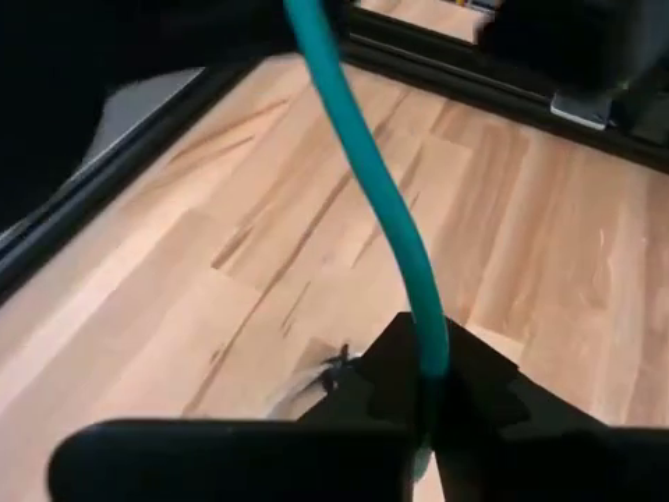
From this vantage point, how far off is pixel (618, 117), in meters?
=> 0.387 m
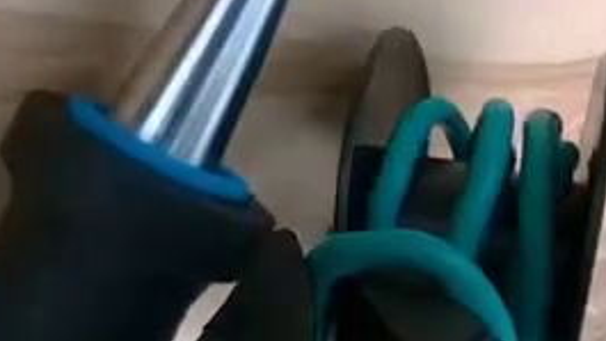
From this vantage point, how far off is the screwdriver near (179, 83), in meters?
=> 0.080 m
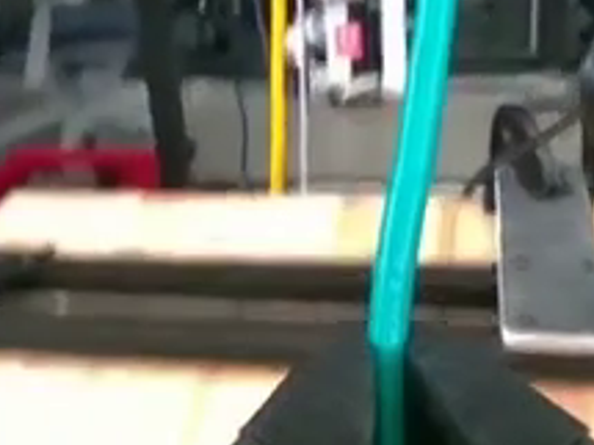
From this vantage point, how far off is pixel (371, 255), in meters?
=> 0.502 m
